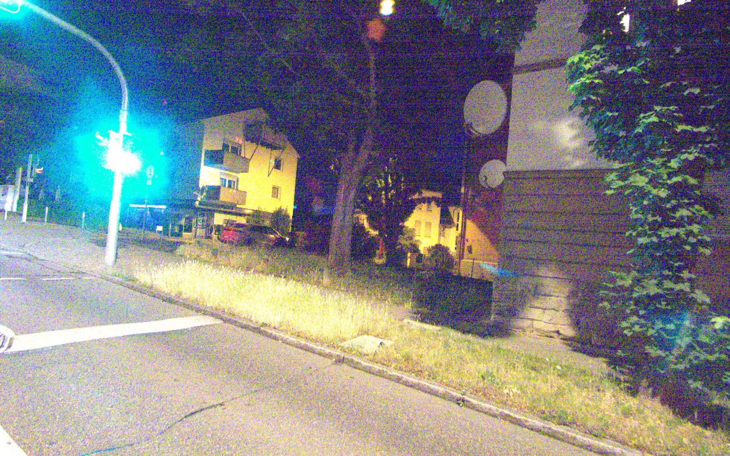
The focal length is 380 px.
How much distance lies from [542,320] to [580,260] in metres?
1.23

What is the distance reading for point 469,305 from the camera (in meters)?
9.05

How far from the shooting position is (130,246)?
543 inches

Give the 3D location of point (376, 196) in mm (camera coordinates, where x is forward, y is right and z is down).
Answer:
(21289, 535, -2300)

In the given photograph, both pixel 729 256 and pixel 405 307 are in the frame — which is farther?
pixel 405 307

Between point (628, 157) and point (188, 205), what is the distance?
31116mm

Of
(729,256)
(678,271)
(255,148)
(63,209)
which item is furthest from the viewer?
(255,148)

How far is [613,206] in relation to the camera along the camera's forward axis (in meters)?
6.41

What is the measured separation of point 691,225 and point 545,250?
327 cm

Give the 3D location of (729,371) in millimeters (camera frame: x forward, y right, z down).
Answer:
(3514, 3395, 1201)

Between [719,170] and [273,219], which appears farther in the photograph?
[273,219]

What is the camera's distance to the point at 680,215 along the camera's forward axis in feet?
12.1

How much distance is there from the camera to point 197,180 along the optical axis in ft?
96.2

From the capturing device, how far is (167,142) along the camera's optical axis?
31.7 m

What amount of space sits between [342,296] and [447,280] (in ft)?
21.5

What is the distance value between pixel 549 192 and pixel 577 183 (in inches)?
18.3

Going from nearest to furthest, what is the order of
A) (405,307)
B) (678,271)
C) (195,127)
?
(678,271), (405,307), (195,127)

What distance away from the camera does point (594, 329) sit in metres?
6.41

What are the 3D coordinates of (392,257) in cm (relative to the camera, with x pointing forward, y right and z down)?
(1828, 127, 91)

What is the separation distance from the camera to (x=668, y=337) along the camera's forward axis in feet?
12.0

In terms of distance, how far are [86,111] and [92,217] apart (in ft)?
21.6

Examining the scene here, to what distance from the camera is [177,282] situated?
735 cm

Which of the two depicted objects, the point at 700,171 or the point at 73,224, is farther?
the point at 73,224
